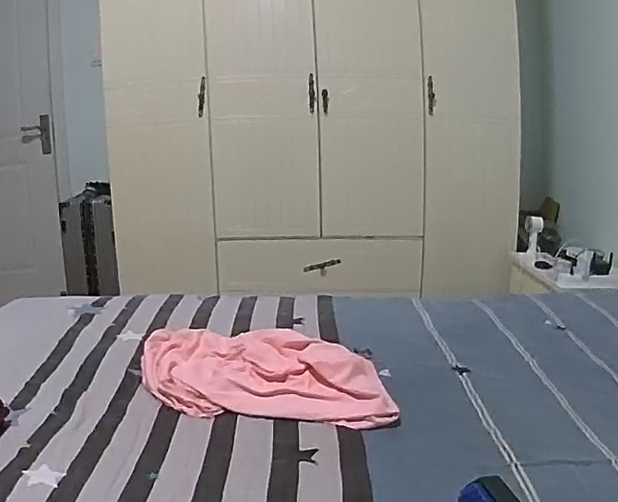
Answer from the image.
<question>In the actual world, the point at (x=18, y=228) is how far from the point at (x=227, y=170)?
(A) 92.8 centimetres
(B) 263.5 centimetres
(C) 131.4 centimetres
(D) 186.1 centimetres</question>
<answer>C</answer>
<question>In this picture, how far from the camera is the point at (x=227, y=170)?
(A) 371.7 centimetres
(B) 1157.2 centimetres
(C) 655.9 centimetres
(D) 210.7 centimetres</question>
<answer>D</answer>
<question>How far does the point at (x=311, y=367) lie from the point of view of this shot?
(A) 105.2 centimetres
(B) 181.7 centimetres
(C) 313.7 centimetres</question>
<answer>A</answer>
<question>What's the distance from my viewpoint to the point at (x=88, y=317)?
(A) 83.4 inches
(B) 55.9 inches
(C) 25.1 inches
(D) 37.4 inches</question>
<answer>B</answer>
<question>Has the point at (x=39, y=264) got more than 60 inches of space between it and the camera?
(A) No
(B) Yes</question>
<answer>B</answer>
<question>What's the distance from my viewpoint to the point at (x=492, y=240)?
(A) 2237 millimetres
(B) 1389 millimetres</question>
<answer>A</answer>
